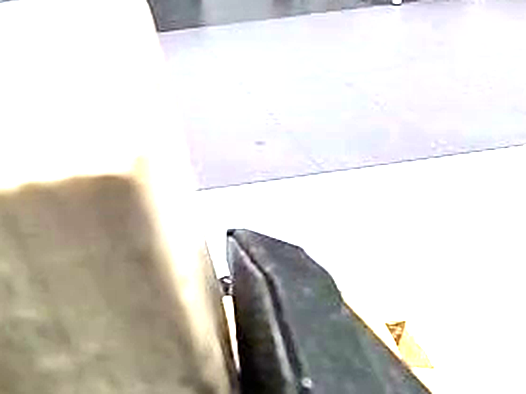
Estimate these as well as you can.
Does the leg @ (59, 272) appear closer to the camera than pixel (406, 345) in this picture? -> Yes.
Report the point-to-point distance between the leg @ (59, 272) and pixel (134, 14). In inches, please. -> Measured point to point, the leg @ (59, 272) and pixel (134, 14) are 1.3 in apart.
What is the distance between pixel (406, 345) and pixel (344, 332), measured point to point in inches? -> In the real scene, pixel (406, 345) and pixel (344, 332) are separated by 8.7 in, point to point.
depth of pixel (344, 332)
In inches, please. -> The range from the camera to pixel (344, 332) is 2.6 in.
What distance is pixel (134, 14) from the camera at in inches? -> The depth of pixel (134, 14) is 2.5 in.
